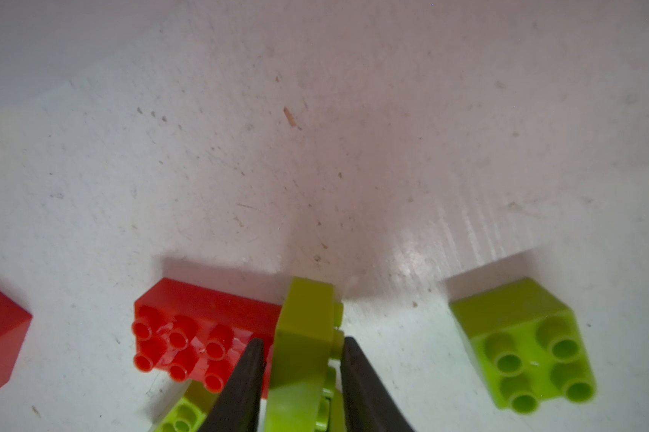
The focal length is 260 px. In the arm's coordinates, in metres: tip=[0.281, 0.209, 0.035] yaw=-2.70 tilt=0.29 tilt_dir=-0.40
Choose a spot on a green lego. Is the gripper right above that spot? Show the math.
Green lego: at (525, 347)
Going straight down, the gripper lands at: (297, 350)
Offset right in the image ≈ 0.078 m
Offset up in the image ≈ 0.008 m
Image right, in the arm's axes = (cos(yaw), sin(yaw)) = (cos(-2.70), sin(-2.70)) = (-0.904, -0.427)
Image up, in the arm's axes = (-sin(yaw), cos(yaw)) = (0.427, -0.904)
Move = offset right * image right + offset up * image up = 0.078 * (-0.904, -0.427) + 0.008 * (0.427, -0.904) = (-0.067, -0.041) m
Goal = tip + move = (0.281, 0.209) + (-0.067, -0.041) = (0.214, 0.168) m
Distance to move = sqrt((-0.067)^2 + (-0.041)^2) = 0.079 m
Lined up (within 0.02 m)? 0.079 >= 0.02, so no
